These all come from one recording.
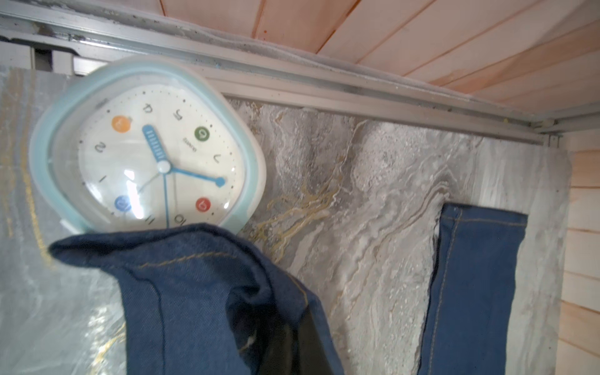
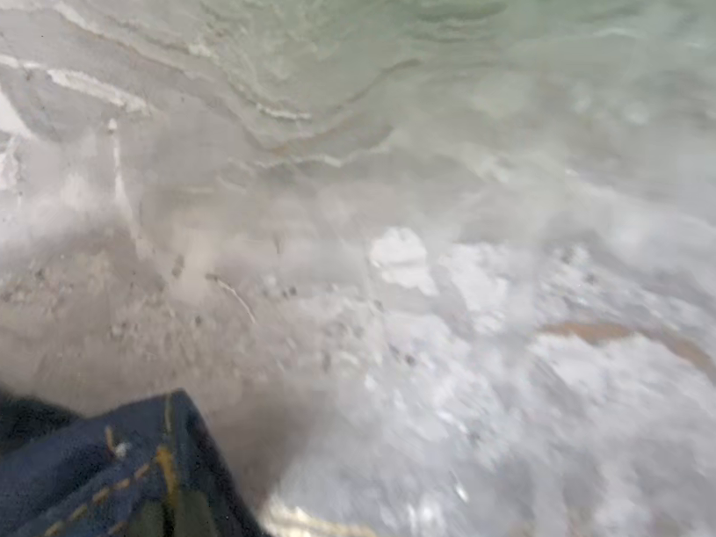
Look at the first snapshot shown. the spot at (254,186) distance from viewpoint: 0.124 m
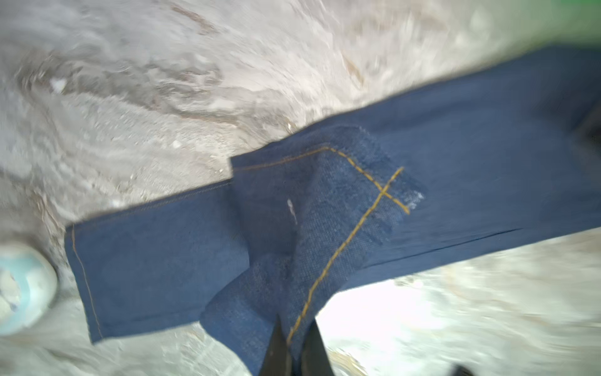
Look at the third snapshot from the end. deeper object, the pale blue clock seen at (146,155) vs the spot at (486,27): The spot at (486,27)
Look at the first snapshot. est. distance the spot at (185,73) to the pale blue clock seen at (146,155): 0.045 m
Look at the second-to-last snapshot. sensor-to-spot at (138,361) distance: 0.136 m
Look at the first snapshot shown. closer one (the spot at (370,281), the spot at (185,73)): The spot at (185,73)
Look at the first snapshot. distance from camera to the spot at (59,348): 0.122 m
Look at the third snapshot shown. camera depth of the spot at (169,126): 0.295 m
